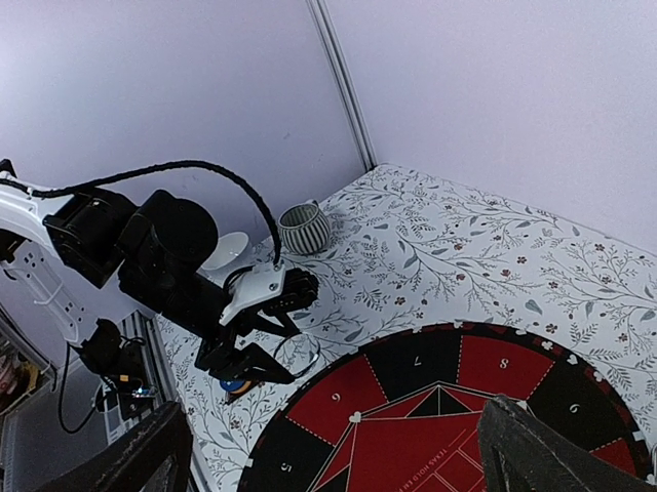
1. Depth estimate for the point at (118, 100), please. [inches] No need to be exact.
Roughly 23 inches.
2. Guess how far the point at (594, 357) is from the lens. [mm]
Roughly 339 millimeters.
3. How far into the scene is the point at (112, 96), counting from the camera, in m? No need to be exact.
Roughly 0.58 meters.
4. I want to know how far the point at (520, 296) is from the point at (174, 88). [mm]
Roughly 755 millimeters.
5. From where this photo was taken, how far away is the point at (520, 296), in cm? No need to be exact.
Roughly 46 centimeters.
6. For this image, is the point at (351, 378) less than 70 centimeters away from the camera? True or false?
True.
